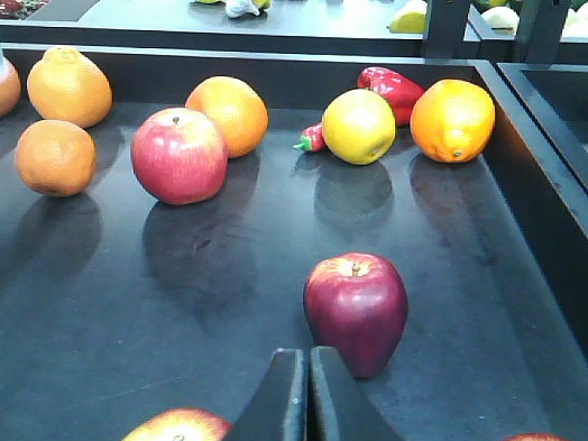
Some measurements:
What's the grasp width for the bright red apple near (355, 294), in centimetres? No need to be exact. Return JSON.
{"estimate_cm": 7}
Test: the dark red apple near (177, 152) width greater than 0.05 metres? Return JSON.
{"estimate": true}
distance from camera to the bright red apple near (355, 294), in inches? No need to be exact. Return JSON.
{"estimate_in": 14}
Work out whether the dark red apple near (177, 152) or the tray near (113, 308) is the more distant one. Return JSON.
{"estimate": "dark red apple"}
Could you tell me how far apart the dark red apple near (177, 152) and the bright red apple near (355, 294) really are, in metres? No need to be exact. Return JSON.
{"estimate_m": 0.26}
